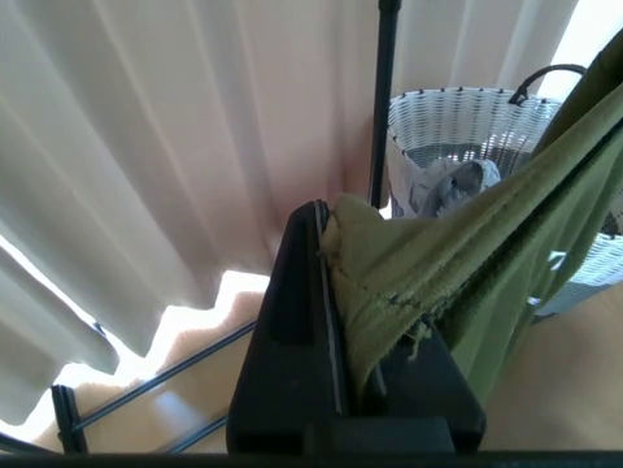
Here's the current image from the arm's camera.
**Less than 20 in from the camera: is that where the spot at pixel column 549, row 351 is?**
no

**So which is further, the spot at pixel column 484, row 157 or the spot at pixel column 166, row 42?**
The spot at pixel column 484, row 157, it's more distant.

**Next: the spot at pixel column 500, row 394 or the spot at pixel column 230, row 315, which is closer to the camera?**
The spot at pixel column 500, row 394 is nearer the lens.

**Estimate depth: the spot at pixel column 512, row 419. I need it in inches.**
The camera is 34.9 in from the spot at pixel column 512, row 419.

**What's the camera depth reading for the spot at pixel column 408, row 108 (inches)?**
It's roughly 34.4 in from the lens.

